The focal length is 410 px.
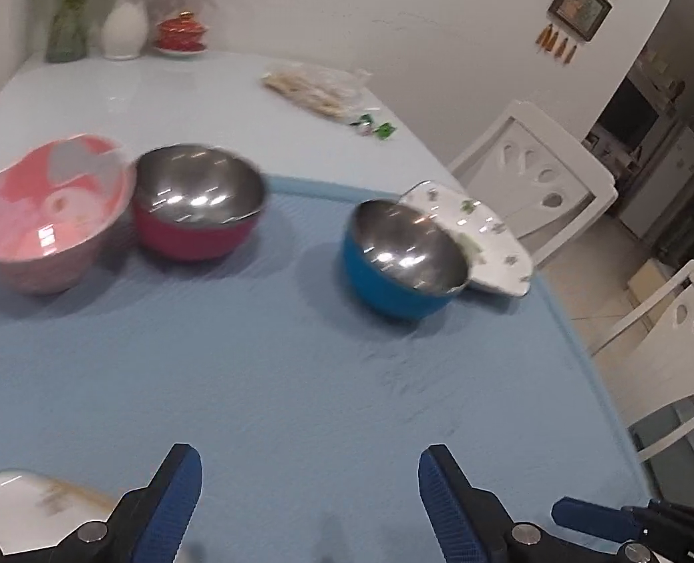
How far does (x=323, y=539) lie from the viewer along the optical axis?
0.211 m

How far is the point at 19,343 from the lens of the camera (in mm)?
213

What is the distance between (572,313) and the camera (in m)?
2.189

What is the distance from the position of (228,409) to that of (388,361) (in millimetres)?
139

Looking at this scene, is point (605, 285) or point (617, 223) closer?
point (605, 285)

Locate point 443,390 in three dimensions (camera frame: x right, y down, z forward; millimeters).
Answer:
(83, 90, 333)

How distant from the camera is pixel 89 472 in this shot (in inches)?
7.18

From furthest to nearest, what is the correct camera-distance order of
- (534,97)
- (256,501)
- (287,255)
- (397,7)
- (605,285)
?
(605,285)
(534,97)
(397,7)
(287,255)
(256,501)

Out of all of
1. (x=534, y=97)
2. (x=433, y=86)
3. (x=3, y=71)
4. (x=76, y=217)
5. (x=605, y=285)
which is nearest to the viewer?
(x=76, y=217)

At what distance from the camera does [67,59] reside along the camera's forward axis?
576mm

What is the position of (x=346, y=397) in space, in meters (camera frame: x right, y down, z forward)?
(0.000, 0.084, 0.291)

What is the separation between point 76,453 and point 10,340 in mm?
100

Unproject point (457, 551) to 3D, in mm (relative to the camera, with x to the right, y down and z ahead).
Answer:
(28, 62, 79)

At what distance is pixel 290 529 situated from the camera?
0.208 m

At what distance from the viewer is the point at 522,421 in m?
0.346

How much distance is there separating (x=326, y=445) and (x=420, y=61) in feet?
3.513

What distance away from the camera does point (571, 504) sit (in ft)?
0.606

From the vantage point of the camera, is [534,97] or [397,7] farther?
[534,97]

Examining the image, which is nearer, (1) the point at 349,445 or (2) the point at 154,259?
(1) the point at 349,445

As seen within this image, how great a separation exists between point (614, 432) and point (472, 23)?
106.5cm

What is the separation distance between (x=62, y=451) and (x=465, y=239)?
488 mm

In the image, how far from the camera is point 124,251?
0.994 ft

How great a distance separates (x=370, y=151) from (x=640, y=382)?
928 millimetres
